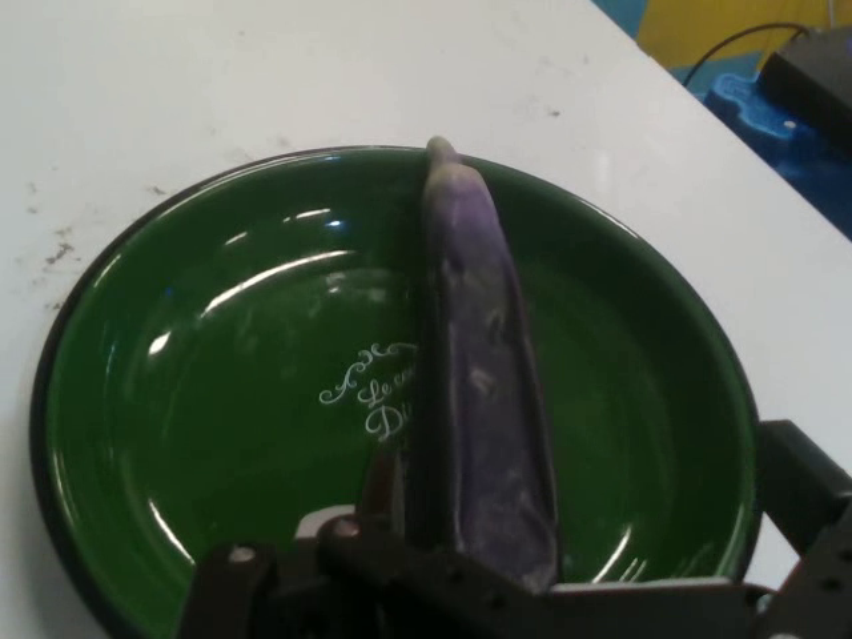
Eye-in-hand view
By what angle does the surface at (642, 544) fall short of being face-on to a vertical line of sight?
Roughly 37 deg
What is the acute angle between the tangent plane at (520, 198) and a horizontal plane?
Roughly 44 deg
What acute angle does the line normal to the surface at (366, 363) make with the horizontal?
Roughly 89 deg
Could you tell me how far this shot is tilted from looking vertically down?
Roughly 42 deg
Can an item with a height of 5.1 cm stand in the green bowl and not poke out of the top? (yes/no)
No
